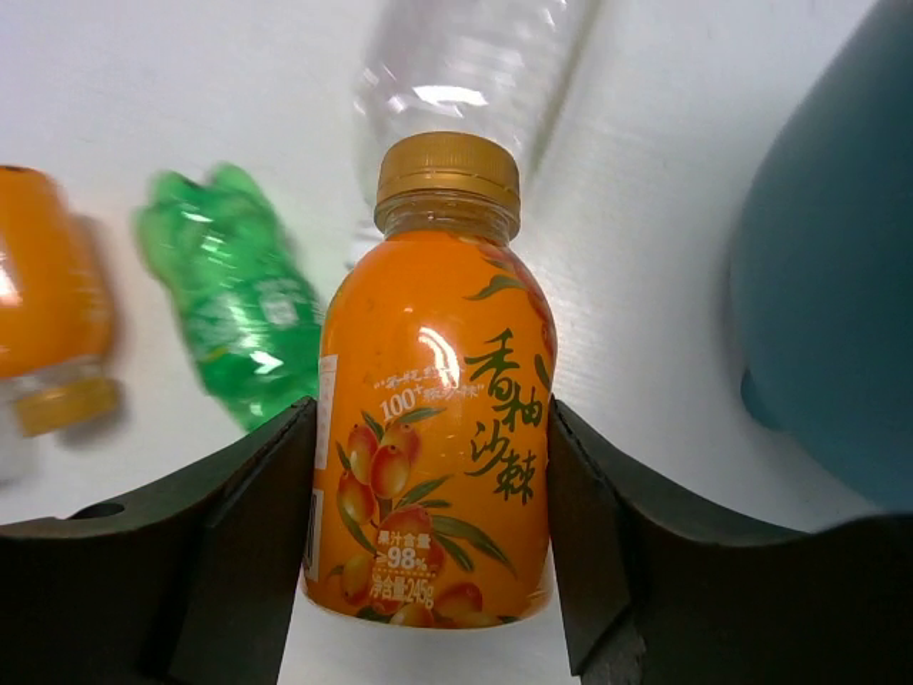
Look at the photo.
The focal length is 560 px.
Drawing a vertical line through the green bottle @ <210, 239>, how many of the orange bottle @ <430, 538> and the green bottle @ <210, 239> lie strictly to its right in the picture: none or one?
[a] one
[b] none
a

Would pushing the orange bottle @ <430, 538> toward the green bottle @ <210, 239> send it rightward in this image?
[a] yes
[b] no
b

For a loop over y counting down from height-1 in top-left-origin pixel coordinates, which is reached first, the orange bottle @ <430, 538> or the green bottle @ <210, 239>?
[a] the orange bottle
[b] the green bottle
a

